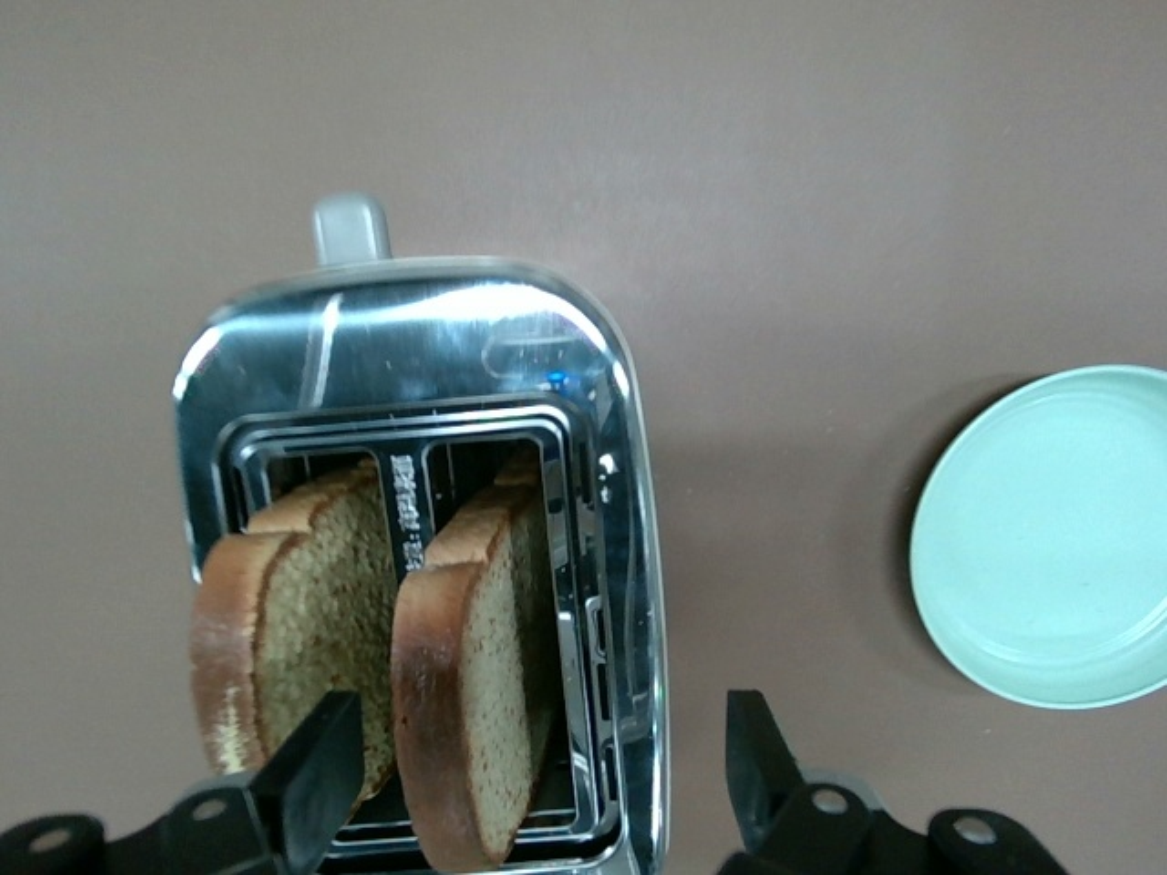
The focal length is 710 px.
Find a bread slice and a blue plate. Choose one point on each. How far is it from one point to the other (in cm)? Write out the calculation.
Bread slice: at (294, 602), depth: about 20.4 cm
Blue plate: at (1040, 533), depth: about 40.6 cm
Offset across the image: about 34.7 cm
Depth offset = 40.6 - 20.4 = 20.2 cm
Total distance = sqrt(offset across the image^2 + depth offset^2) = sqrt(34.7^2 + 20.2^2) = 40.2 cm
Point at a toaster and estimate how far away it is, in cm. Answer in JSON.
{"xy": [423, 369], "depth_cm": 21.6}
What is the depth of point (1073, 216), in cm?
38.1
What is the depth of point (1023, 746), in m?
0.44
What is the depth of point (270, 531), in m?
0.21
